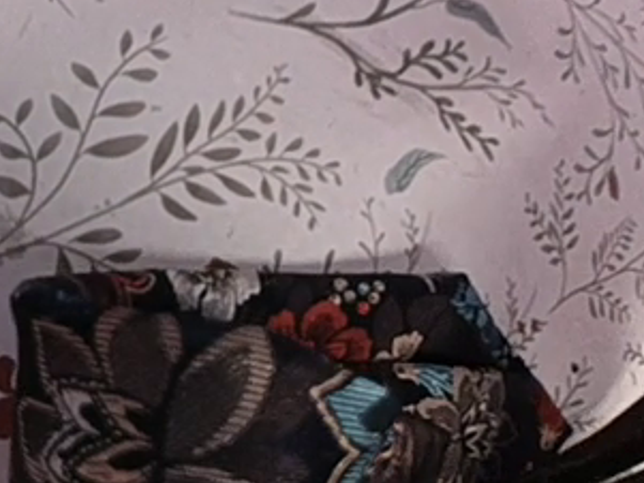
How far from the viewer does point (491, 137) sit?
0.687 ft

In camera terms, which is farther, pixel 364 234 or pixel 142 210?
pixel 364 234

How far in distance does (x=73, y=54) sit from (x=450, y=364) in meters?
0.11

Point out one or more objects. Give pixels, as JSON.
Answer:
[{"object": "tie", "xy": [223, 481]}]

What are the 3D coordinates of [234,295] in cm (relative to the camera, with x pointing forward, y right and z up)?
(14.3, -1.7, -1.1)

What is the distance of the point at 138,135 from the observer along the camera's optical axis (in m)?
0.14

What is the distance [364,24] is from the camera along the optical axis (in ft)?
0.62

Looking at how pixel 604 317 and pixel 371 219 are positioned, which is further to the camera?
pixel 604 317

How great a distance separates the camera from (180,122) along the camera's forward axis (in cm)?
15.2

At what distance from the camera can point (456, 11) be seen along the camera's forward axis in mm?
213

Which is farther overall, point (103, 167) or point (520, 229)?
point (520, 229)

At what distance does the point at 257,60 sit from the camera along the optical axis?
6.56 inches

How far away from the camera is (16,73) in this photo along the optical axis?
132 millimetres

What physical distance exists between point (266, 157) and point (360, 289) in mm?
36

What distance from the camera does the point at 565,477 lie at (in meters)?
0.15

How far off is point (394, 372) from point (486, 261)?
0.179 feet

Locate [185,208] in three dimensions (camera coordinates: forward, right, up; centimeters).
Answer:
(14.8, -2.8, 0.7)

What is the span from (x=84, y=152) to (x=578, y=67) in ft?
0.60
